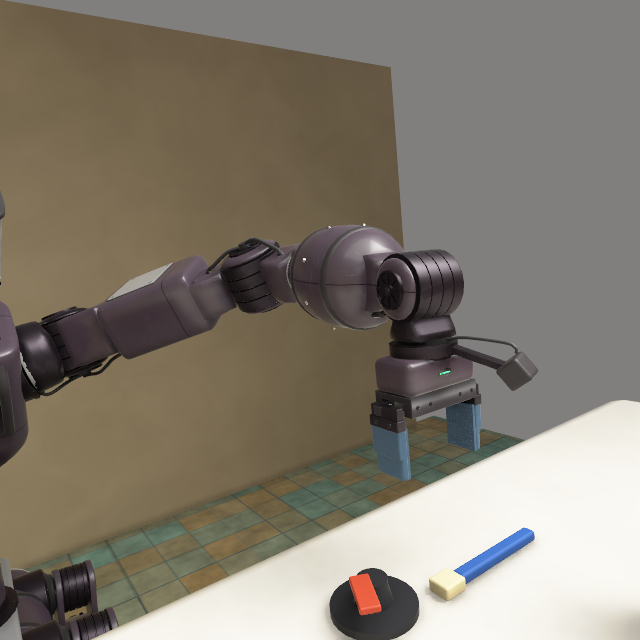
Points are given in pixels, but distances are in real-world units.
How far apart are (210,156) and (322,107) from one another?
2.577ft

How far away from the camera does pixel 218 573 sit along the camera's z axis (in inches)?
80.95

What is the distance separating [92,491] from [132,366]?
0.590m

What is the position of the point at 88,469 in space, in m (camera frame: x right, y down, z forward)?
(-1.051, 0.679, 2.346)

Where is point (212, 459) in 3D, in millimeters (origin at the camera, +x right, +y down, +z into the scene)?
(-560, 726, 2688)

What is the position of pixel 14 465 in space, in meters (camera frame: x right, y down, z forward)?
(-1.289, 0.614, 2.178)

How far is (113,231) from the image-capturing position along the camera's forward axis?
92.90 inches

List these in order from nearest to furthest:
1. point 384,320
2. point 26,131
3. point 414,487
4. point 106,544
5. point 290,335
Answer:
point 384,320 < point 26,131 < point 106,544 < point 414,487 < point 290,335

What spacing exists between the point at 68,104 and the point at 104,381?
1.225 m

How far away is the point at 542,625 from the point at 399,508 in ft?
0.854

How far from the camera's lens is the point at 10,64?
2.105m

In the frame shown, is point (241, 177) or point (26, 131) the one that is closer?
point (26, 131)

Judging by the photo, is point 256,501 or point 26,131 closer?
point 26,131

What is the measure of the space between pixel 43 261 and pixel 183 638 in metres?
2.074

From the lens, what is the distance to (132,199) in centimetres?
240.1

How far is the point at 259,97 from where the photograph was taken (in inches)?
108.08

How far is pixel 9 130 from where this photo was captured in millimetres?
2113

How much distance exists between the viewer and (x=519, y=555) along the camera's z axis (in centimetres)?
58.7

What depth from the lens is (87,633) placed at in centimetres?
98.5

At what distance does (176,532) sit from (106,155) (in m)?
1.760

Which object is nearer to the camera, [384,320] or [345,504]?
[384,320]

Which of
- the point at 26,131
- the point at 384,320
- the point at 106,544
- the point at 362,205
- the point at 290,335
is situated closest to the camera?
the point at 384,320

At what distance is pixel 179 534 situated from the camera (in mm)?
2389
